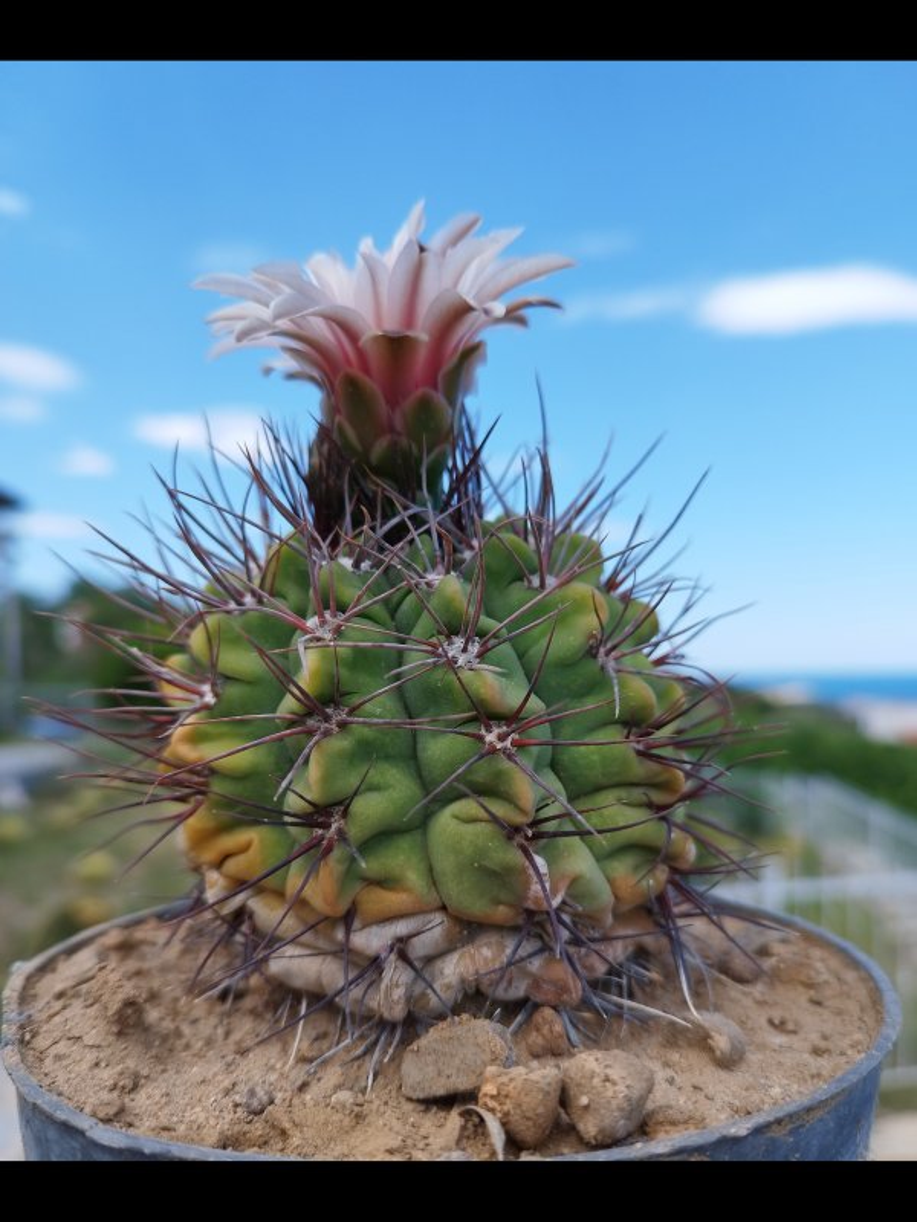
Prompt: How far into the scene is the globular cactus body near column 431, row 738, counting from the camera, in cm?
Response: 27.9 cm

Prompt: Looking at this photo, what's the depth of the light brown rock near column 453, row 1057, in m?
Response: 0.271 m

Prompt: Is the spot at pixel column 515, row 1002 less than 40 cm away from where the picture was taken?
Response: yes

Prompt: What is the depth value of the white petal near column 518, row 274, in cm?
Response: 31.0 cm

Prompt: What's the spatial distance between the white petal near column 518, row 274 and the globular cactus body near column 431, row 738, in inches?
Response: 3.6 in

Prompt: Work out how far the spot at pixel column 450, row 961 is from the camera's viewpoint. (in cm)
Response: 28.3 cm

